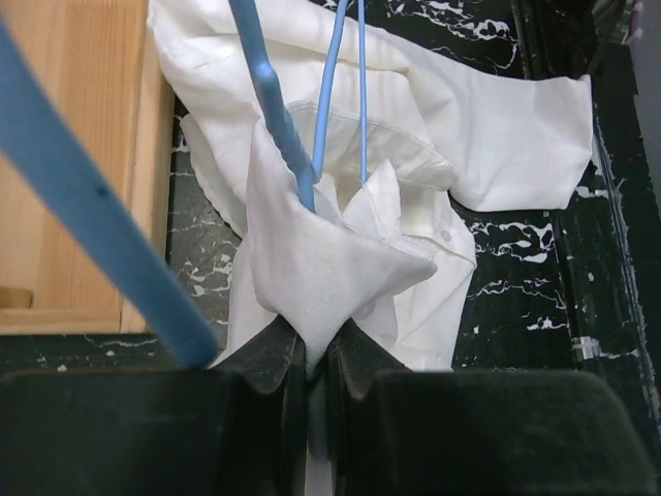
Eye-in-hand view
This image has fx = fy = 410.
Q1. Identify the one closer to the camera: the spot at pixel (156,205) or the spot at pixel (472,292).
A1. the spot at pixel (156,205)

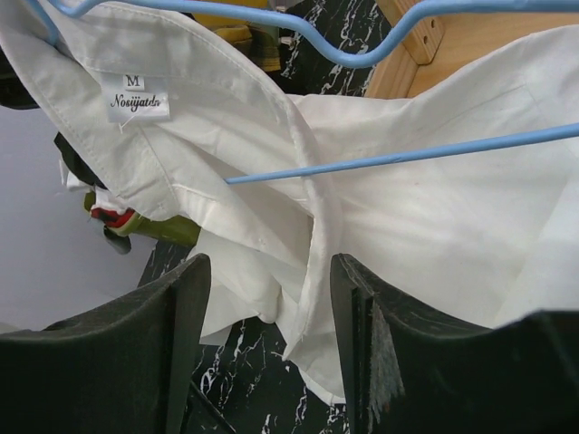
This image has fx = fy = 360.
Q2. Identify the one closer to the camera: the spot at pixel (165,361) or the spot at pixel (50,269).
A2. the spot at pixel (165,361)

